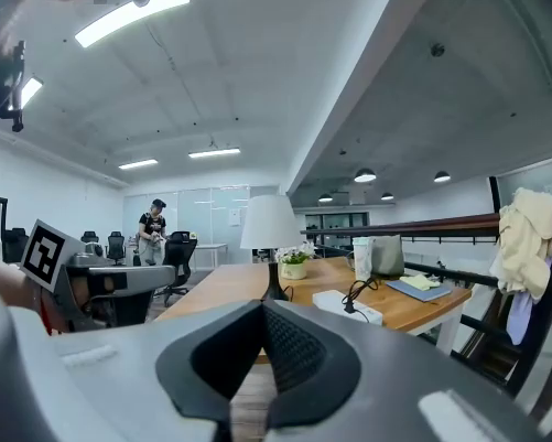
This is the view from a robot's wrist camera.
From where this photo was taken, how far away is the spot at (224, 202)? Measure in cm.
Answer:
Roughly 453.4 cm
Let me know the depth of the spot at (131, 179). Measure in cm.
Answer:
Roughly 441.5 cm
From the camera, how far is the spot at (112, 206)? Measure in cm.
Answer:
Roughly 396.1 cm
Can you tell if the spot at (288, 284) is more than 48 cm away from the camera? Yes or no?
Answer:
Yes
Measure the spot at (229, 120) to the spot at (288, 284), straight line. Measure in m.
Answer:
Roughly 3.958 m
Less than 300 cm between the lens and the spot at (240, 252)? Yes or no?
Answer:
No
